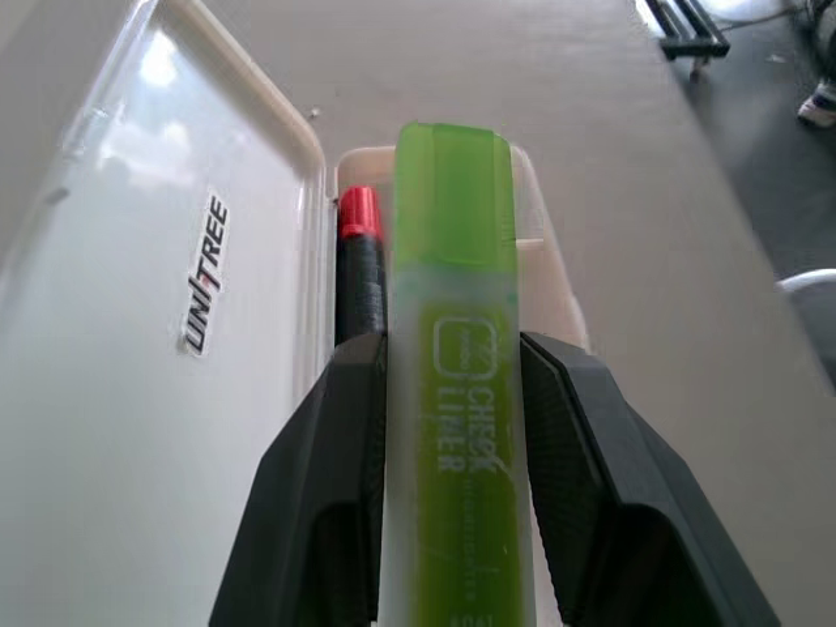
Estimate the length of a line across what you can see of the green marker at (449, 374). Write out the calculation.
Physical size ≈ 2.2 cm
Edge pixels: (388, 374), (520, 374)
Size in pixels = 520 - 388 = 132 px
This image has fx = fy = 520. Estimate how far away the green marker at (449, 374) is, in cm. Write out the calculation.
Distance = focal length · physical size / size in pixels = 520 · 2.2 / 132 = 8.7 cm
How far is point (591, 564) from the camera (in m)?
0.063
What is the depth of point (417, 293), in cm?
9.0
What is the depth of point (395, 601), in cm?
7.9
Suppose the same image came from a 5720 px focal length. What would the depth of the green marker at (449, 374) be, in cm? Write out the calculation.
Distance = focal length · physical size / size in pixels = 5720 · 2.2 / 132 = 95.3 cm
